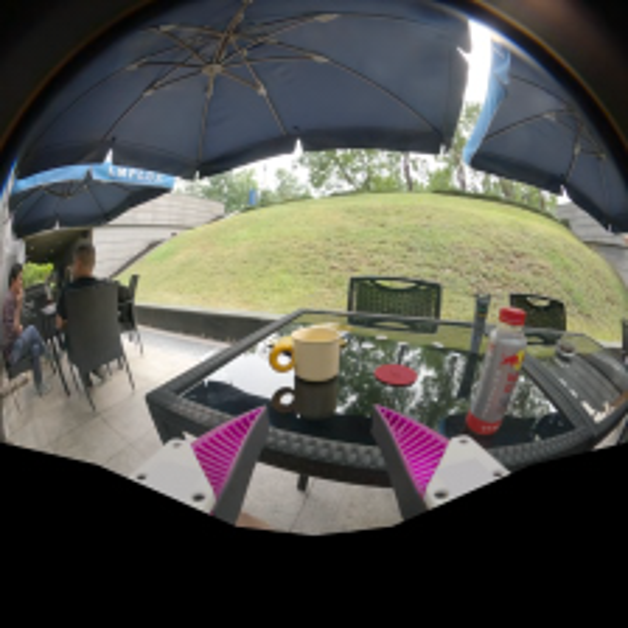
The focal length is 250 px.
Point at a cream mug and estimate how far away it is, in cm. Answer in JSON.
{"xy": [315, 351], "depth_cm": 42.3}
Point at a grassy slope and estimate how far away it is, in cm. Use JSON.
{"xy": [290, 256], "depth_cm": 392.0}
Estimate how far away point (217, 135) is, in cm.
168.1
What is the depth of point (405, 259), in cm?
339.5
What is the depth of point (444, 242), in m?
3.387
